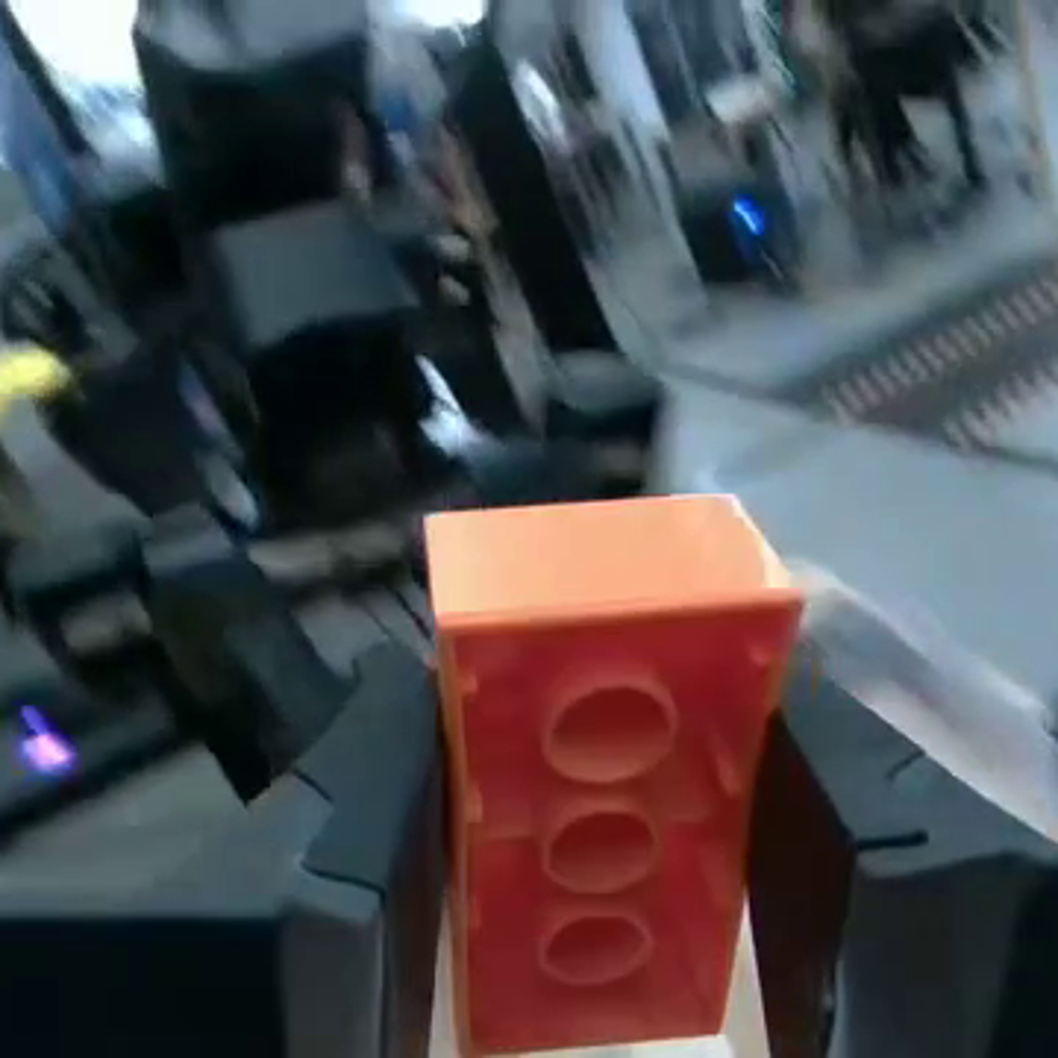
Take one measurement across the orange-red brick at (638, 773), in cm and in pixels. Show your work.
Actual span ~ 2.9 cm
Edges: (451, 784), (762, 766)
Span in pixels = sqrt((762 - 451)**2 + (784 - 766)**2) = 312 px
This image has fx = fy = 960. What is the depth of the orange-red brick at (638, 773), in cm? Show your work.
Depth = focal length * actual span / span in pixels = 960 * 2.9 / 312 = 8.9 cm
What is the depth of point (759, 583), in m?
0.082
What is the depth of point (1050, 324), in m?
3.180
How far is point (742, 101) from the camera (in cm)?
483.0
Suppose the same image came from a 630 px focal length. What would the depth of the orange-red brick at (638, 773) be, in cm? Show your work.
Depth = focal length * actual span / span in pixels = 630 * 2.9 / 312 = 5.9 cm
